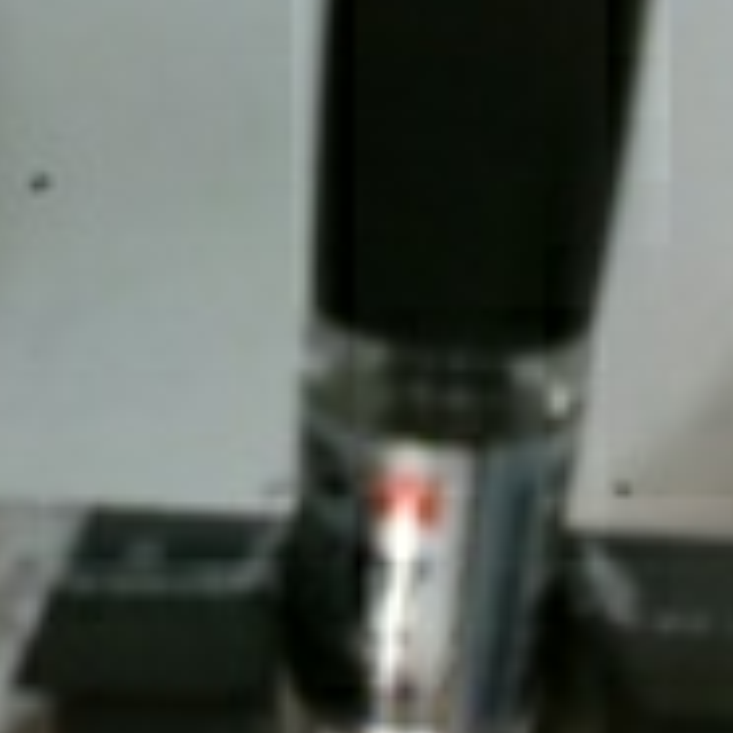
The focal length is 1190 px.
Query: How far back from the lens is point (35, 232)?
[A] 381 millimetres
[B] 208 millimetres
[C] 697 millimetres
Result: B
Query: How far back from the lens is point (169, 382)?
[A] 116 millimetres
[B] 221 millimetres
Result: B
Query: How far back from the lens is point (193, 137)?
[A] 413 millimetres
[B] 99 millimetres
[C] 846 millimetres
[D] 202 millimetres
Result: D
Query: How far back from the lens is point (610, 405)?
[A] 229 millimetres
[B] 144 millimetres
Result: A
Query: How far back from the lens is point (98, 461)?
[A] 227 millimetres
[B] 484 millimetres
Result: A
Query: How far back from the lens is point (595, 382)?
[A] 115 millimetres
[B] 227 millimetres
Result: B
